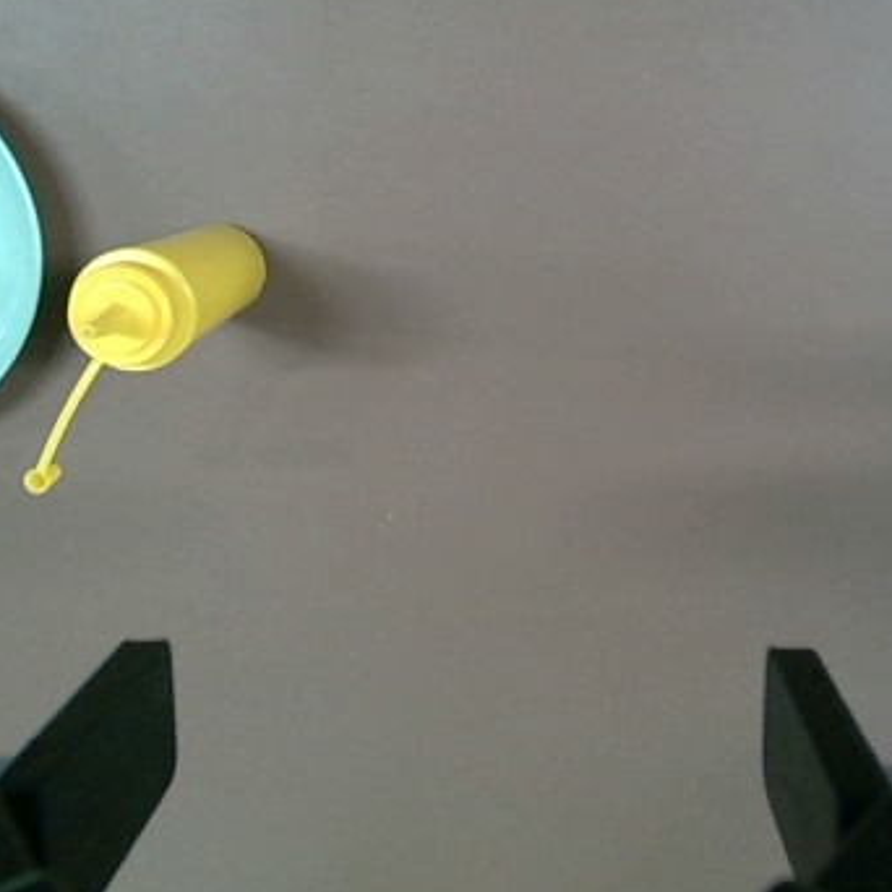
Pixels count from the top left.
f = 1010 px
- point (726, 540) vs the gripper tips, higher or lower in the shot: higher
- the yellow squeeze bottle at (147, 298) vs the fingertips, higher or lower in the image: higher
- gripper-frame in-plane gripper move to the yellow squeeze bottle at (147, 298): 13.5 centimeters to the left, 3.6 centimeters up
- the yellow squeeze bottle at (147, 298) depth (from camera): 37.6 centimeters
